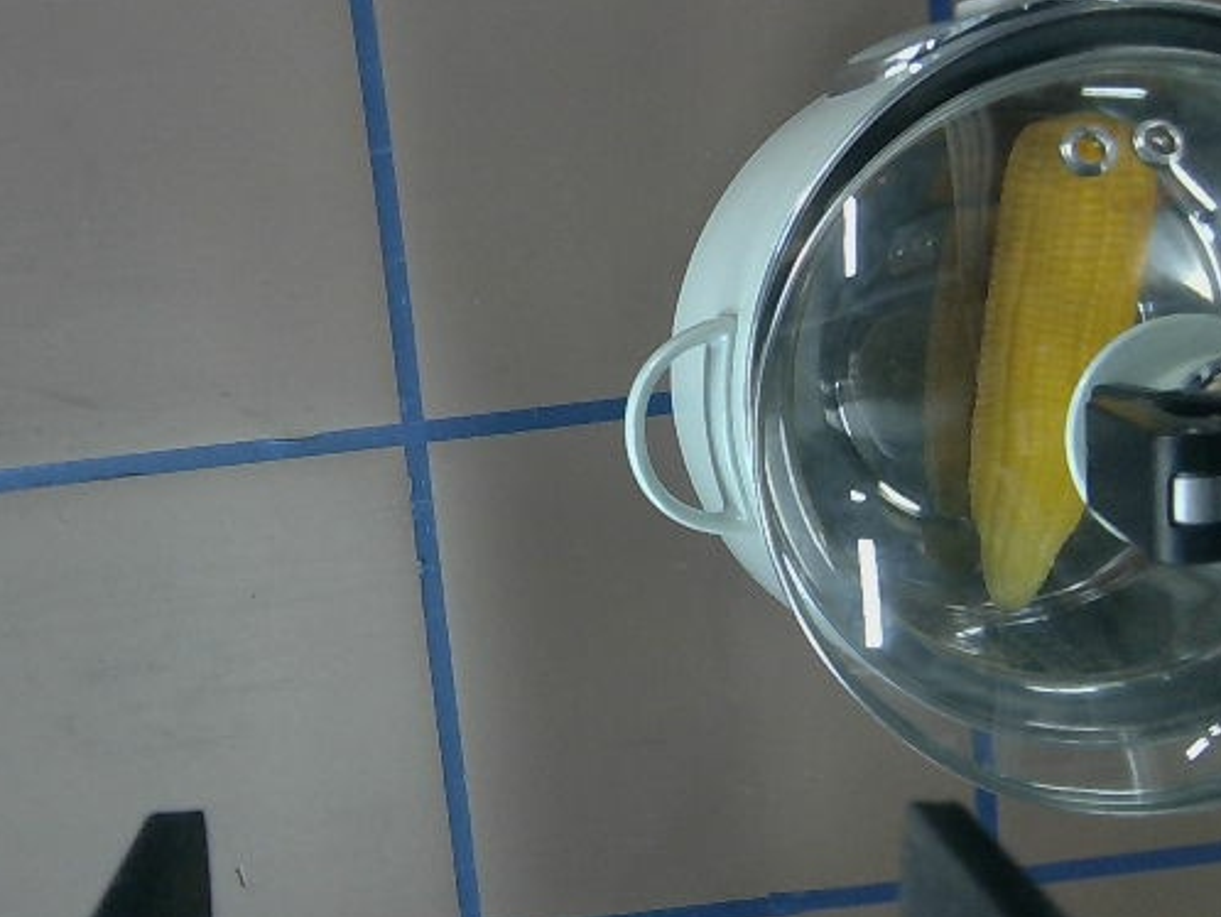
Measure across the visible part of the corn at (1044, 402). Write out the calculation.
Physical span: about 18.0 cm
Endpoints: (1011, 605), (1092, 117)
Span in pixels = sqrt((1092 - 1011)^2 + (605 - 117)^2) = 495 px
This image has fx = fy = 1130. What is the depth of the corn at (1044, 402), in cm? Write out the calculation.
Distance = focal length * physical span / span in pixels = 1130 * 18.0 / 495 = 41.1 cm
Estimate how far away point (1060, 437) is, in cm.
40.1
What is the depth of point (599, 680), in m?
0.51
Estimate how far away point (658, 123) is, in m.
0.48
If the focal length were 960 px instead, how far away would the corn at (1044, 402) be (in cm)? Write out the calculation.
Distance = focal length * physical span / span in pixels = 960 * 18.0 / 495 = 34.9 cm
